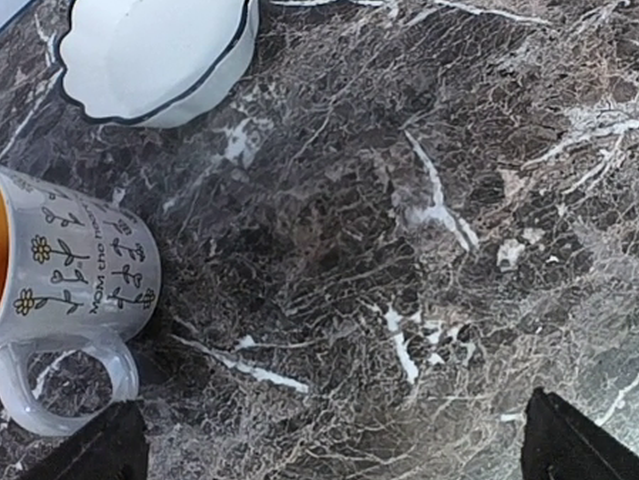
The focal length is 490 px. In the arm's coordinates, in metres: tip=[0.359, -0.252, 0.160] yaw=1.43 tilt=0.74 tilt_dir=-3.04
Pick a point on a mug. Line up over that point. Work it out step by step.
Mug: pixel (27, 267)
Going straight down, the gripper lands at: (398, 363)
Offset right in the picture ≈ -0.130 m
Offset up in the picture ≈ 0.039 m
Picture right, in the arm's axes = (cos(yaw), sin(yaw)) = (cos(1.43), sin(1.43)) = (0.140, 0.990)
Picture up, in the arm's axes = (-sin(yaw), cos(yaw)) = (-0.990, 0.140)
Move = offset right × picture right + offset up × picture up = -0.130 × (0.140, 0.990) + 0.039 × (-0.990, 0.140) = (-0.057, -0.123) m
Goal = tip + move = (0.359, -0.252) + (-0.057, -0.123) = (0.302, -0.375) m
Distance to move = √((-0.057)² + (-0.123)²) = 0.136 m
Lined up to begin with (within 0.02 m)? 0.136 ≥ 0.02, so no
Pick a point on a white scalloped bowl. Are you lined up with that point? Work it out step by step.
White scalloped bowl: pixel (157, 49)
Going straight down, the gripper lands at: (398, 363)
Offset right in the picture ≈ -0.143 m
Offset up in the picture ≈ 0.191 m
Picture right, in the arm's axes = (cos(yaw), sin(yaw)) = (cos(1.43), sin(1.43)) = (0.140, 0.990)
Picture up, in the arm's axes = (-sin(yaw), cos(yaw)) = (-0.990, 0.140)
Move = offset right × picture right + offset up × picture up = -0.143 × (0.140, 0.990) + 0.191 × (-0.990, 0.140) = (-0.209, -0.115) m
Goal = tip + move = (0.359, -0.252) + (-0.209, -0.115) = (0.150, -0.367) m
Distance to move = √((-0.209)² + (-0.115)²) = 0.239 m
Lined up (within 0.02 m)? 0.239 ≥ 0.02, so no
